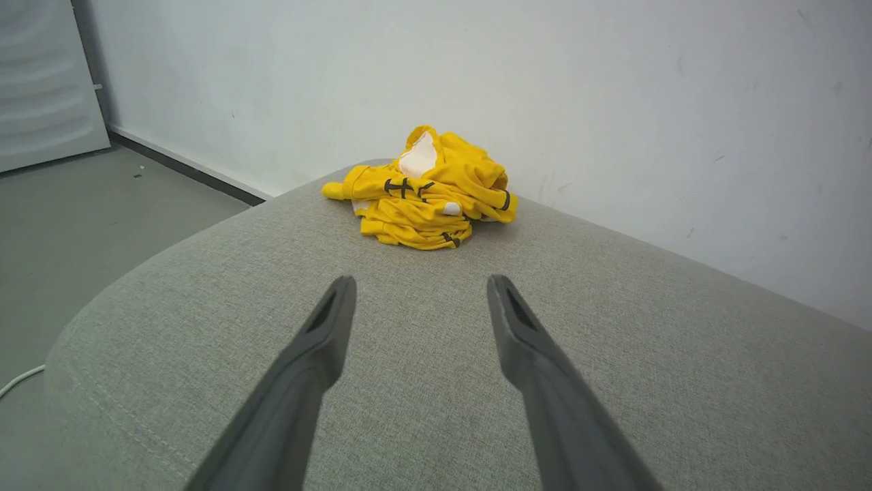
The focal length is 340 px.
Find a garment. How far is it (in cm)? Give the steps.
Pixel: (426, 191)
Endpoints: (366, 235), (490, 158)
Size in the image = √((490 - 366)² + (235 - 158)²) = 146 px
Physical size ≈ 14.7 cm
Depth = focal length × physical size / size in the image = 340 × 14.7 / 146 = 34.2 cm
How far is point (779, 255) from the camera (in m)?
0.53
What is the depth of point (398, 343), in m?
0.24
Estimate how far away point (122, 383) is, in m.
0.21
